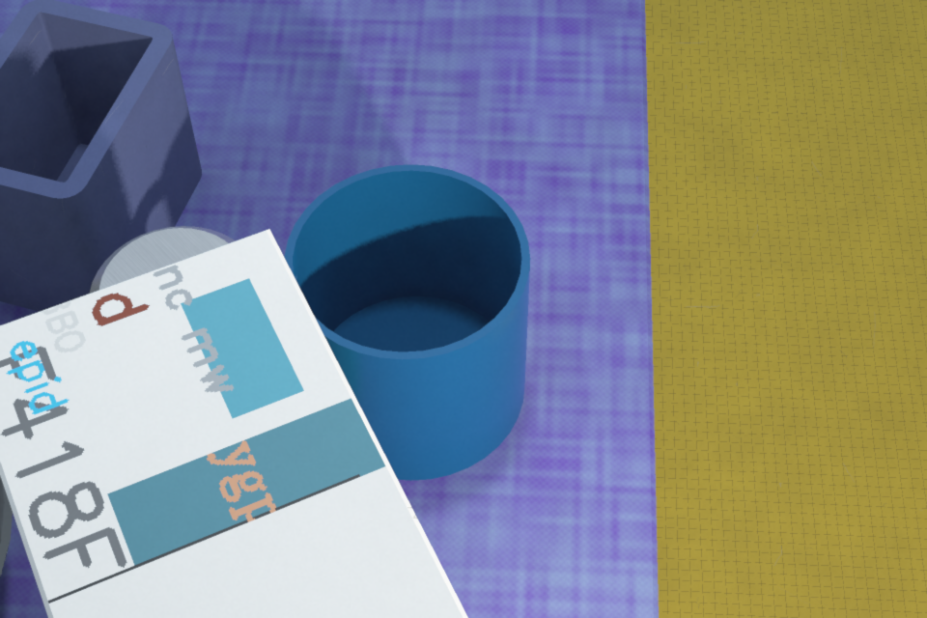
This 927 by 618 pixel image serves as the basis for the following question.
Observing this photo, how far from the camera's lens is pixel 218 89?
0.711 m

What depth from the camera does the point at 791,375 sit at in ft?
5.120

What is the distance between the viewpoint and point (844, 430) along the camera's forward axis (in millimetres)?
1522

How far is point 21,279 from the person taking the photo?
62.1 cm

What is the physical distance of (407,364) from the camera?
0.526 metres

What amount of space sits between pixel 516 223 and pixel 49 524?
32.2cm

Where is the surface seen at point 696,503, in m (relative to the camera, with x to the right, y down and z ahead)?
(0.221, 0.184, 1.476)

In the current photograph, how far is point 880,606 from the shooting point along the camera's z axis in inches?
55.61

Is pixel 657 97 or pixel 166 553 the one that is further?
pixel 657 97

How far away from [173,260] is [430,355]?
94 mm

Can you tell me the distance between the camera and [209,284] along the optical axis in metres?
0.284

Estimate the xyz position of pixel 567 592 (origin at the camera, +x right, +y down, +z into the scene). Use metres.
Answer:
(0.037, 0.102, 0.562)

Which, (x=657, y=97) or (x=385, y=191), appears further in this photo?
(x=657, y=97)

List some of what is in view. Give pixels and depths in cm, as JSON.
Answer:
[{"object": "mug", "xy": [417, 294], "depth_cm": 63.5}]

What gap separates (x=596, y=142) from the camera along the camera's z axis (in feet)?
2.263

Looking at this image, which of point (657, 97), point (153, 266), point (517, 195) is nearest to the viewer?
point (153, 266)

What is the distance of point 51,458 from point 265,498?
3.7 cm

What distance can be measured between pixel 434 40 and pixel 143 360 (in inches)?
18.72
